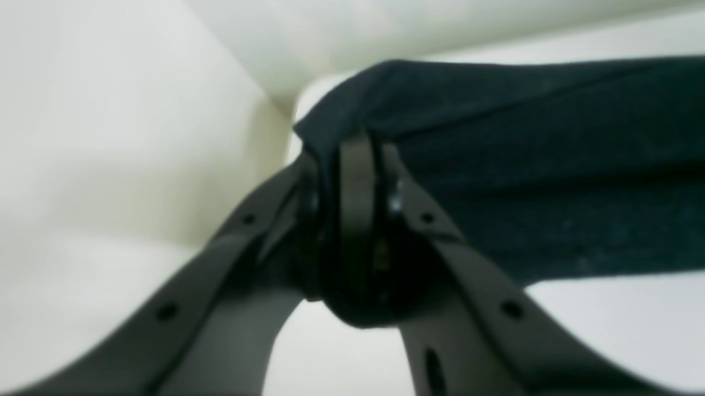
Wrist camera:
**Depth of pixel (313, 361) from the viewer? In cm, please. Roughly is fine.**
49 cm.

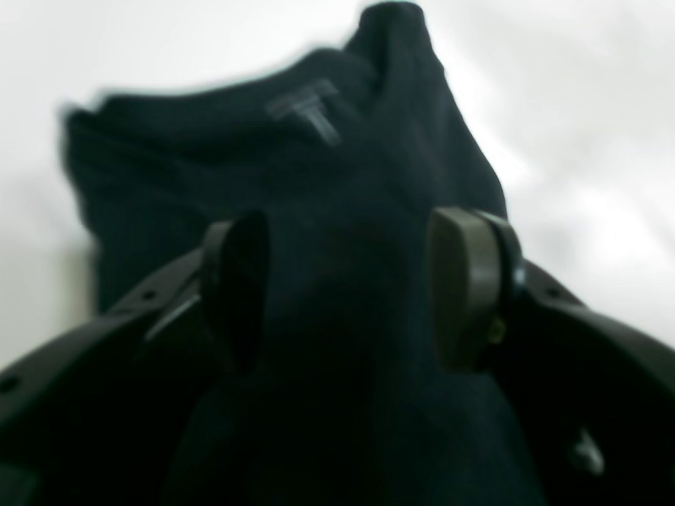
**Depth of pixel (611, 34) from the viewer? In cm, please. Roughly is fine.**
23 cm.

